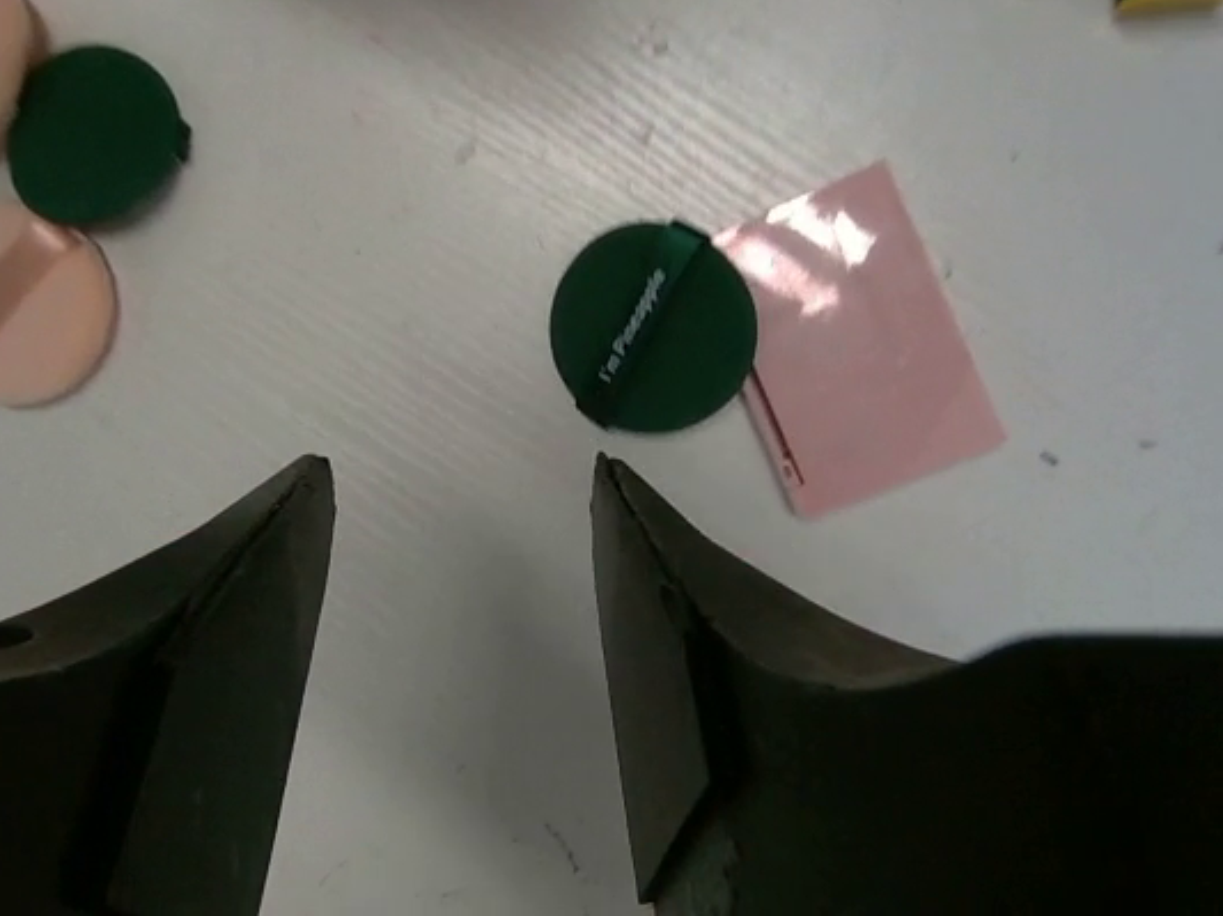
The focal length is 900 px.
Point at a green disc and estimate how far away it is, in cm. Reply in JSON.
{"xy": [652, 320], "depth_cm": 21.7}
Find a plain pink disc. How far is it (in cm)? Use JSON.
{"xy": [21, 290], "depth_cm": 25.2}
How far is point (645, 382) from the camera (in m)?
0.222
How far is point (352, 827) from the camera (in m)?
0.254
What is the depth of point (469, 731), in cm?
24.7
